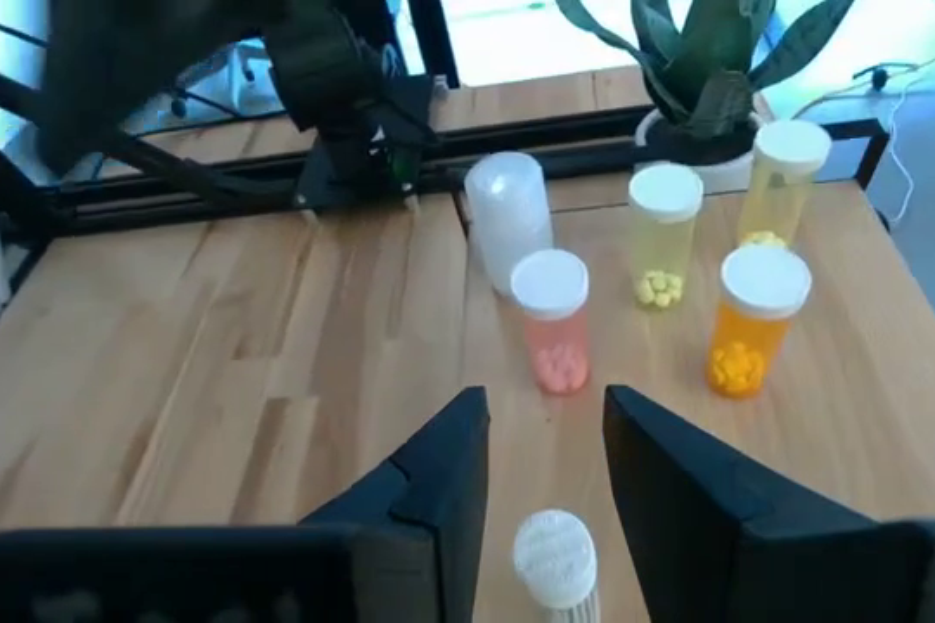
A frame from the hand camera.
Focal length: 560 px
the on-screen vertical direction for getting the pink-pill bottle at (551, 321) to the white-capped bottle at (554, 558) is down
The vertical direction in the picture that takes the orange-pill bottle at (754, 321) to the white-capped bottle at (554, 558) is down.
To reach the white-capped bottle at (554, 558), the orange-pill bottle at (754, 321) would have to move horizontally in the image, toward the left.
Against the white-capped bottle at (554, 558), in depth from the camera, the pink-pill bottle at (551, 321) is farther.
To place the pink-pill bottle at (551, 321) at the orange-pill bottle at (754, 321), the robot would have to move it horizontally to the right in the image.
